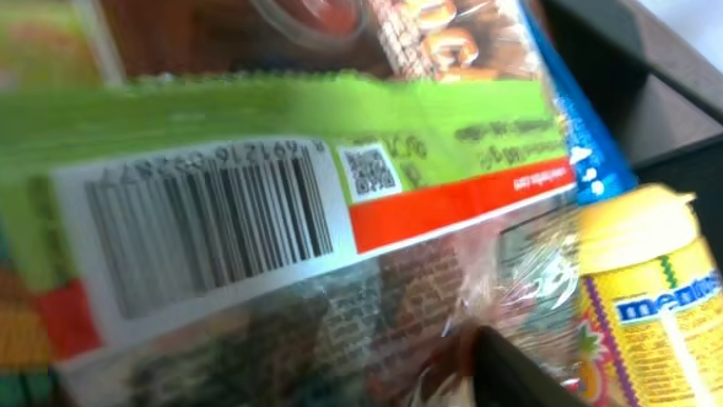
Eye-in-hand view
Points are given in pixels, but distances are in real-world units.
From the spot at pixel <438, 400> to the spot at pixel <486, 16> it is 12.3 cm.
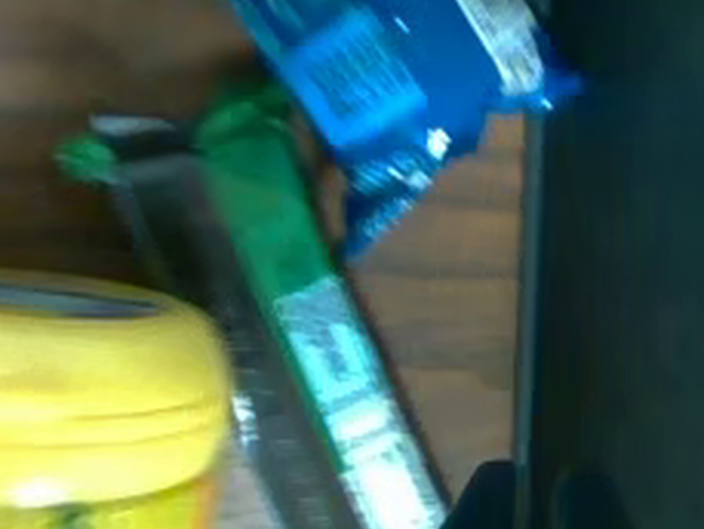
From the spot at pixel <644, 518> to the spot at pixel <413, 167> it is 7.3 cm.
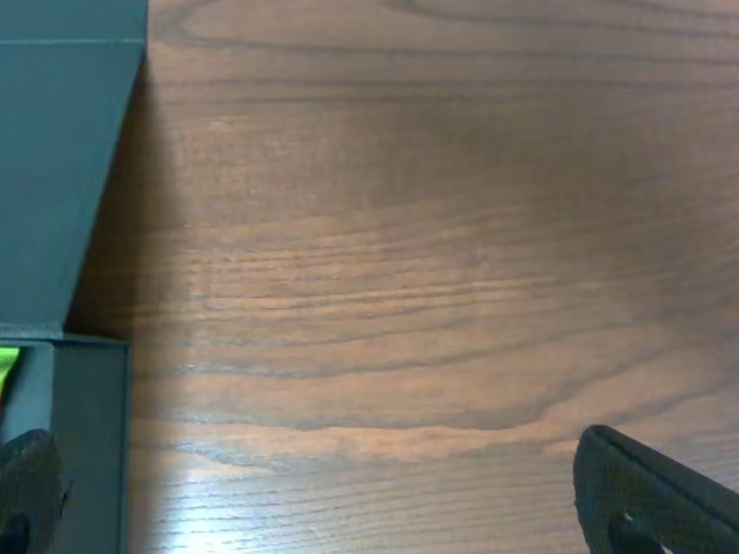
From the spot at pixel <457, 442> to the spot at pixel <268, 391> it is 9.9 cm.
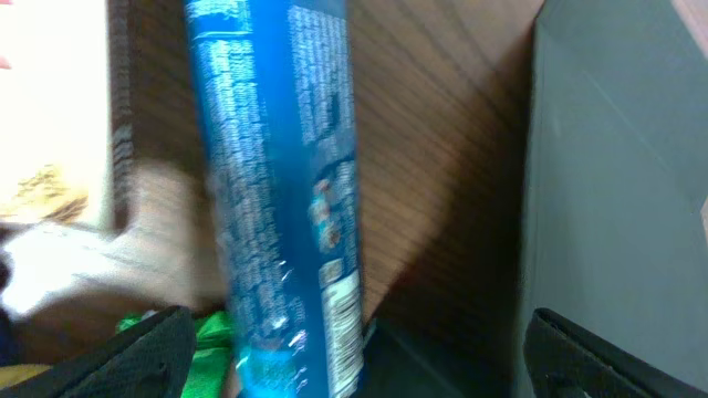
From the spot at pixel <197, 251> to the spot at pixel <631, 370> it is 12.9 cm.
